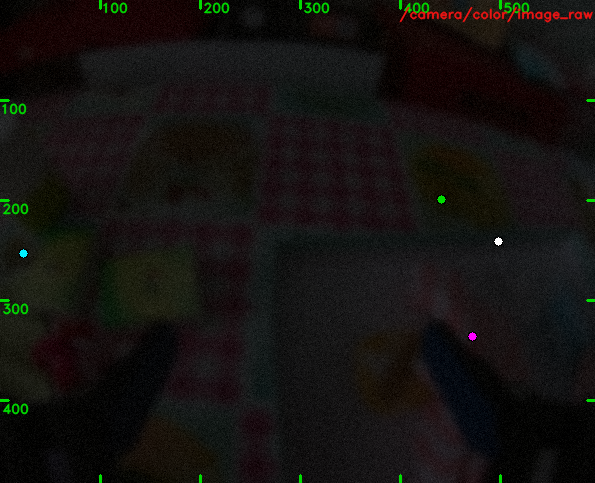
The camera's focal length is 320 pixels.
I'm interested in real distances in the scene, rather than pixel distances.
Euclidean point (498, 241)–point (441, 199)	0.064 metres
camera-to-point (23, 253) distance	0.195 metres
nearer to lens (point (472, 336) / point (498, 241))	point (472, 336)
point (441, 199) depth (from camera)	0.258 metres
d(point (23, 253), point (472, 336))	0.329 metres
